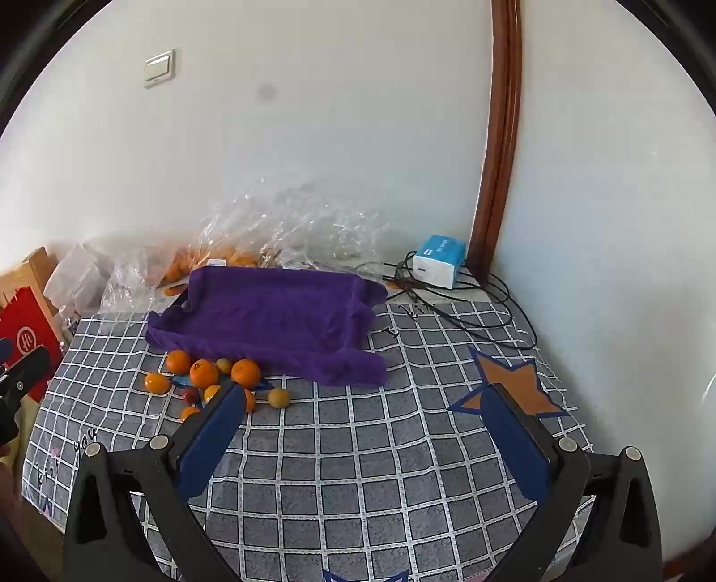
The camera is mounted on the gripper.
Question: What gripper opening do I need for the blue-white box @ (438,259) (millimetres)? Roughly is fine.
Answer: 96mm

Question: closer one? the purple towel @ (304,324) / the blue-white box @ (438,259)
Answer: the purple towel

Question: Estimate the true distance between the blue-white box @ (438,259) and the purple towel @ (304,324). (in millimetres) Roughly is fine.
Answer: 287mm

